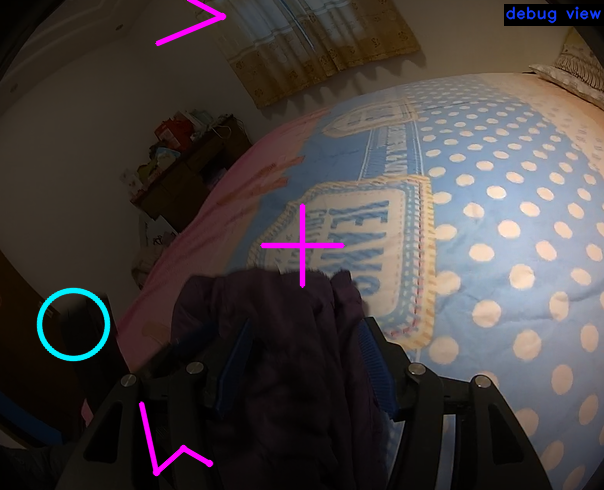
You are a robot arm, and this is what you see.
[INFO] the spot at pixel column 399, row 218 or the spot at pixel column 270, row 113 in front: The spot at pixel column 399, row 218
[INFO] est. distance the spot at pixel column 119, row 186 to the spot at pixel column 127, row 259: 2.1 ft
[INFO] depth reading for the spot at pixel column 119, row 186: 5.2 ft
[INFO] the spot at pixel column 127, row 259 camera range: 5.4 ft
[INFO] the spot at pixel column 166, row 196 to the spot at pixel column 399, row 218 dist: 5.6 ft
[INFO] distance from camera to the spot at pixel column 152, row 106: 5.9 ft
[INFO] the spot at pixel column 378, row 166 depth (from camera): 1.3 ft
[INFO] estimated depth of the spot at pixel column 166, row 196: 5.0 ft
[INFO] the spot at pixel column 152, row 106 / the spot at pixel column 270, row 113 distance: 4.2 ft
